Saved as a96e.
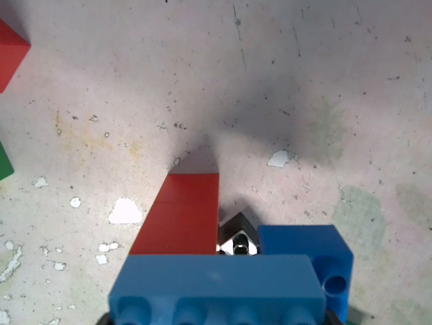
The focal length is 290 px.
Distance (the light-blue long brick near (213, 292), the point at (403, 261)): 17.2 centimetres
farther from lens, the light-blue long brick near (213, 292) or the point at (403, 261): the point at (403, 261)
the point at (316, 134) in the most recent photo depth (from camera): 17.0 centimetres
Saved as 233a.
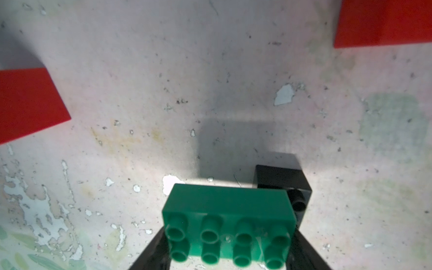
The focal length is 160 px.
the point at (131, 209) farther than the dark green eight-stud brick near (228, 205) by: 6.9 centimetres
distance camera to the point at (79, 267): 20.2 centimetres
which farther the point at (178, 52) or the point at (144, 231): the point at (144, 231)
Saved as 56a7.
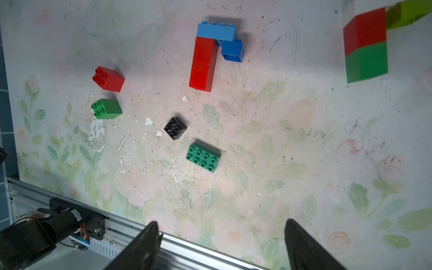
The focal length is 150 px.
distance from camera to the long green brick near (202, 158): 30.0 centimetres
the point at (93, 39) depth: 35.6 centimetres
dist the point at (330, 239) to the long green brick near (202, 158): 27.3 centimetres
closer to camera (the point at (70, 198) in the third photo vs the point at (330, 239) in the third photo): the point at (330, 239) in the third photo
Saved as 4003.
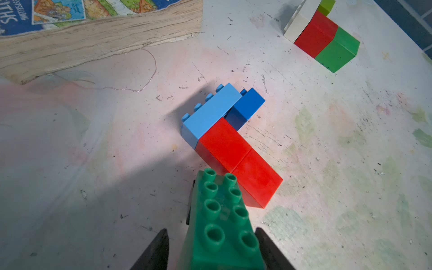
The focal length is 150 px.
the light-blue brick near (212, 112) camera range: 13.6 centimetres
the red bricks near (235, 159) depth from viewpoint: 12.9 centimetres
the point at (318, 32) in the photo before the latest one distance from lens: 24.1 centimetres
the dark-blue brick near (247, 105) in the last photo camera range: 14.6 centimetres
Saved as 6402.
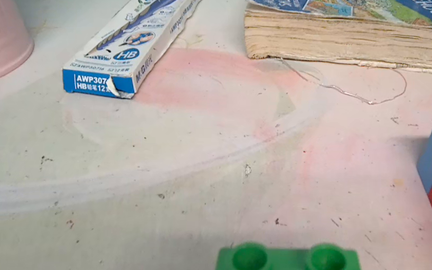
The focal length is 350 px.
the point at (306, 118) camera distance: 22.7 centimetres
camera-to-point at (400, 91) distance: 24.2 centimetres
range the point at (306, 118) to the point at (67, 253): 14.7 centimetres
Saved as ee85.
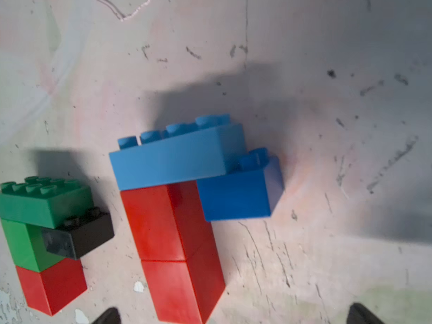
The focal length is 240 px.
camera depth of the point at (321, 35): 10.5 centimetres
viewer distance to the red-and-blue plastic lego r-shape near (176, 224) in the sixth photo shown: 11.9 centimetres
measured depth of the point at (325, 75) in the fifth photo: 26.0 centimetres
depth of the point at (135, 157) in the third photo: 36.6 centimetres
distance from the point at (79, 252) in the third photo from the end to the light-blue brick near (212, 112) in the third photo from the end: 14.9 centimetres
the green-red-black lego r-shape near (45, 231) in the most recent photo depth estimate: 17.3 centimetres
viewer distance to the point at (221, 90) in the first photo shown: 16.4 centimetres
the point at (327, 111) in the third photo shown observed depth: 25.2 centimetres
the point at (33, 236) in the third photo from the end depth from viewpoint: 11.3 centimetres
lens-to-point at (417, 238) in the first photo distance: 18.9 centimetres
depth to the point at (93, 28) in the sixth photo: 15.9 centimetres
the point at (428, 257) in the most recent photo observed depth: 10.0 centimetres
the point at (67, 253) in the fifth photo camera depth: 17.5 centimetres
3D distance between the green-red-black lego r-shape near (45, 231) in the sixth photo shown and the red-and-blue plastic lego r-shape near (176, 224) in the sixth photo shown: 11.7 centimetres
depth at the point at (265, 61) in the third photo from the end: 20.8 centimetres
